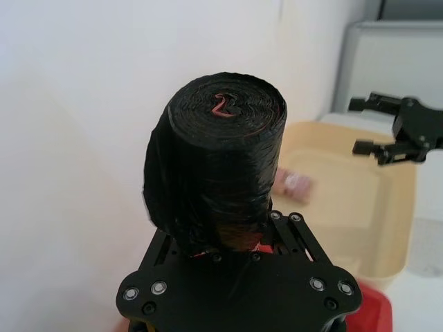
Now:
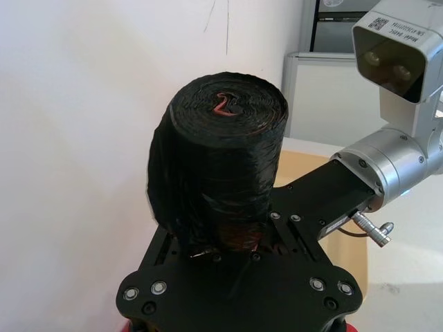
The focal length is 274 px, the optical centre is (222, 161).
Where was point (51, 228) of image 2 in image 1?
[110, 163]
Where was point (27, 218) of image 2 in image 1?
[92, 152]
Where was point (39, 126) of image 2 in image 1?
[103, 74]
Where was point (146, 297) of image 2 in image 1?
on the gripper
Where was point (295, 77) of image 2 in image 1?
[356, 49]
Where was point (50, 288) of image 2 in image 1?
[108, 213]
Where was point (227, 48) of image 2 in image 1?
[280, 13]
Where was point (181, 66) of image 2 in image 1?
[231, 29]
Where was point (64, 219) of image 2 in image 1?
[120, 158]
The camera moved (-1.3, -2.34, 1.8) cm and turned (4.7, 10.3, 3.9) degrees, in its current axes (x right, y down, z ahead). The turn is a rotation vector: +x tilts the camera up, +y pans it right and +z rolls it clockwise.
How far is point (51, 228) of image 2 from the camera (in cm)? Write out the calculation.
In image 1: (110, 163)
Lens distortion: small
With the camera's turn undone = (110, 163) rotated by (-4.7, -10.3, -3.9) degrees = (48, 197)
Parallax in y = 197 − 228 = -31 px
Pixels from centre = 197 − 161 = 36 px
Depth = (focal length × move down − pixels from centre × move ahead) ÷ parallax = (274 × (-2.34) − 36 × 1.8) ÷ (-31) = (-641.16 − 64.8) ÷ (-31) = -705.96 ÷ (-31) = 22.8 cm
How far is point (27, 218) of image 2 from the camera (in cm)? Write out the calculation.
In image 1: (92, 152)
Lens distortion: small
With the camera's turn undone = (92, 152) rotated by (-4.7, -10.3, -3.9) degrees = (25, 186)
Parallax in y = 186 − 218 = -32 px
Pixels from centre = 186 − 161 = 25 px
Depth = (focal length × move down − pixels from centre × move ahead) ÷ parallax = (274 × (-2.34) − 25 × 1.8) ÷ (-32) = (-641.16 − 45) ÷ (-32) = -686.16 ÷ (-32) = 21.4 cm
